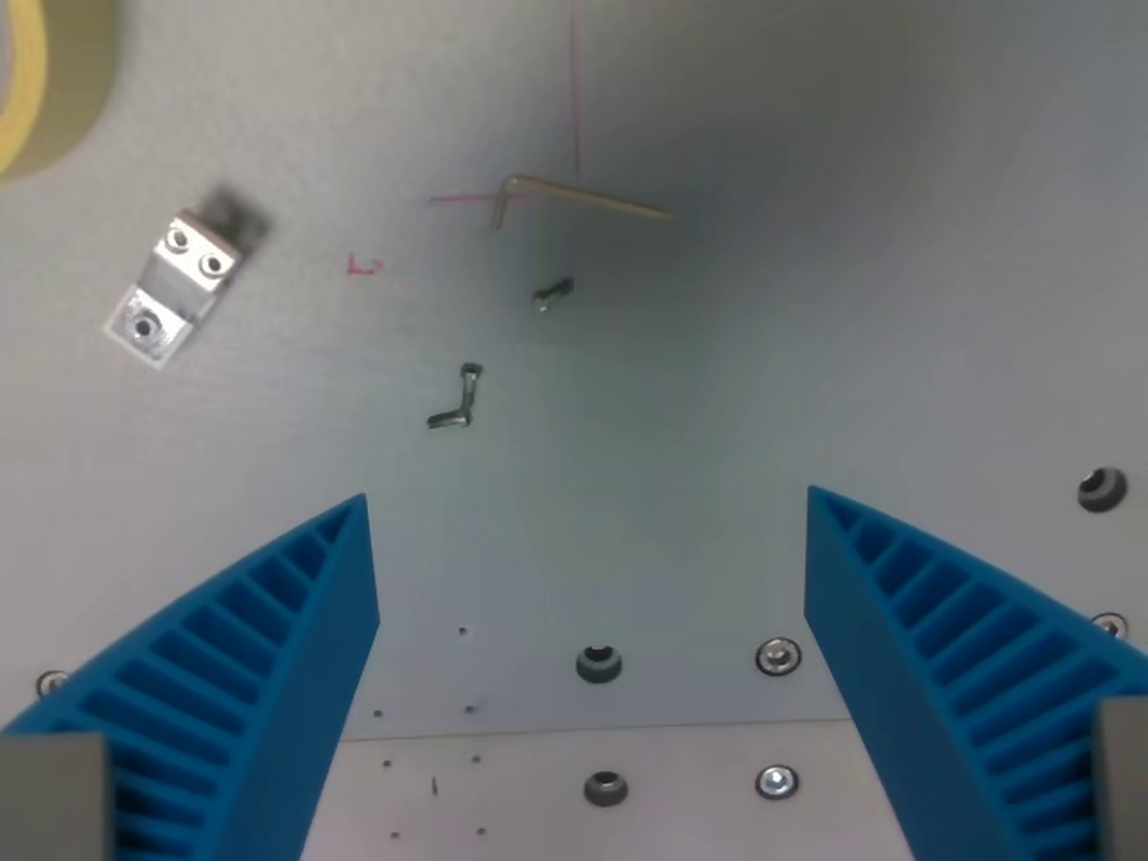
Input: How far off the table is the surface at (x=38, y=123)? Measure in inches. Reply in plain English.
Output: Relative to the table, the height of the surface at (x=38, y=123) is 1.7 inches.
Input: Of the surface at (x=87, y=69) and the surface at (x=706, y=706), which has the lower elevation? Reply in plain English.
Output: The one that's lower is the surface at (x=706, y=706).
